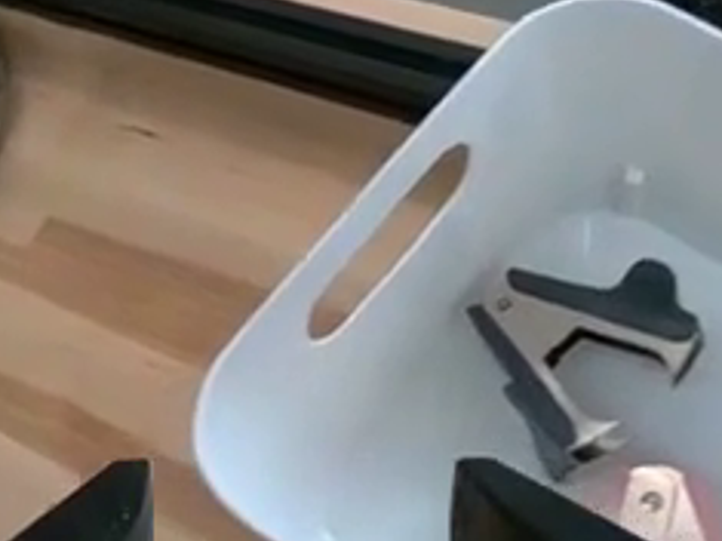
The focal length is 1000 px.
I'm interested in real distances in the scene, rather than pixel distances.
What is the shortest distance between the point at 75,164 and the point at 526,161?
159mm

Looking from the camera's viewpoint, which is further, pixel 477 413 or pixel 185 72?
pixel 185 72

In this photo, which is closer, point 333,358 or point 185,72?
point 333,358

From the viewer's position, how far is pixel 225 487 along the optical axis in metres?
0.196

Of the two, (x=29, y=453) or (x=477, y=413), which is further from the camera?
(x=29, y=453)

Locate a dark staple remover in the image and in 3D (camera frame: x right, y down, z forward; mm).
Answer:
(640, 302), at (65, 8, 247)

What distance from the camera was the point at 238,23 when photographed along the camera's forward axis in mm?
325

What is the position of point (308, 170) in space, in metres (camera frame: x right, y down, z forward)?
(-0.017, -0.031, 0.315)

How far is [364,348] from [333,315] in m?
0.044

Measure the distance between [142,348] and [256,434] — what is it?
9.2 cm

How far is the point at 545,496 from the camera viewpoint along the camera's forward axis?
96 millimetres

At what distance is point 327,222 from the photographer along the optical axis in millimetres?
306

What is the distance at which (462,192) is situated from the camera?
0.805ft

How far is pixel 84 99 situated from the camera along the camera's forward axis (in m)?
0.345

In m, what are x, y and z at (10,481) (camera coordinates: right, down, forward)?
(-0.106, 0.064, 0.288)

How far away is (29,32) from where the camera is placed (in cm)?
36.2

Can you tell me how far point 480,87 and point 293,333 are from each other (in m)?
0.067

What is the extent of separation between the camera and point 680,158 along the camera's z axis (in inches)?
9.94
